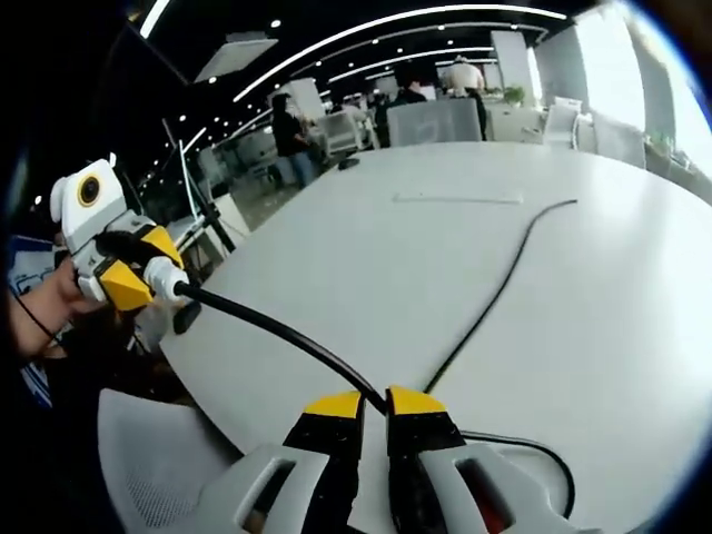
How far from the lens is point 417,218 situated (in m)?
0.460

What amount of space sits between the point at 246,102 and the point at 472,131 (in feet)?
18.291

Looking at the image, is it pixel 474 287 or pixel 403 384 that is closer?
pixel 403 384

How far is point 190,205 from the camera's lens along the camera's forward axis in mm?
491

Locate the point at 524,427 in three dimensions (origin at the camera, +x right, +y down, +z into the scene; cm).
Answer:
(14.7, 14.1, 14.8)

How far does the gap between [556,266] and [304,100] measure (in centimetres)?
540.1

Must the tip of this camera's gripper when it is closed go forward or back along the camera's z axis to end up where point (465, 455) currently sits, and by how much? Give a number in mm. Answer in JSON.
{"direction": "back", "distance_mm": 78}

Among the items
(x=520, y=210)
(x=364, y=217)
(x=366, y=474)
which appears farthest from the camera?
(x=364, y=217)

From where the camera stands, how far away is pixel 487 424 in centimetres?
16.7

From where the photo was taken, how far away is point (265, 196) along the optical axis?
3850mm

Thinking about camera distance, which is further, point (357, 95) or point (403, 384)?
point (357, 95)

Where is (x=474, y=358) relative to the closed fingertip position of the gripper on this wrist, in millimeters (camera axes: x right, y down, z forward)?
(111, 27, 98)

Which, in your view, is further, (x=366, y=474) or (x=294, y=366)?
(x=294, y=366)

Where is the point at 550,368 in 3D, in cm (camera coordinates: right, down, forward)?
(19.2, 9.7, 17.8)

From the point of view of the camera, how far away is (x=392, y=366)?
0.248 meters

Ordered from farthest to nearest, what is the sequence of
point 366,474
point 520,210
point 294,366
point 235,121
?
1. point 235,121
2. point 520,210
3. point 294,366
4. point 366,474

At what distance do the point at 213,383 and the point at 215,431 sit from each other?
0.081m

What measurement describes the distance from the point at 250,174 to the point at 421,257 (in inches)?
204.32

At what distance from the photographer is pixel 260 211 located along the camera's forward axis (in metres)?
3.354

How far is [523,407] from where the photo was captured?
0.164 meters

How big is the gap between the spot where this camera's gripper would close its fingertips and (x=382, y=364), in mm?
134

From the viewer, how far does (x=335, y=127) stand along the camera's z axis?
2.456 m

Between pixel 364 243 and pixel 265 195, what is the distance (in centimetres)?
417.9

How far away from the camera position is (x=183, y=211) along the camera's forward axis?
0.543 meters

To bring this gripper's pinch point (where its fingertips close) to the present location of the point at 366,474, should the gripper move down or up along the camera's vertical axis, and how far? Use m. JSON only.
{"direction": "down", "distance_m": 0.124}

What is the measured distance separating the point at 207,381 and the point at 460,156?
0.935 meters

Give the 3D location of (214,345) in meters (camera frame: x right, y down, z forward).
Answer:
(-0.282, 0.127, 0.354)
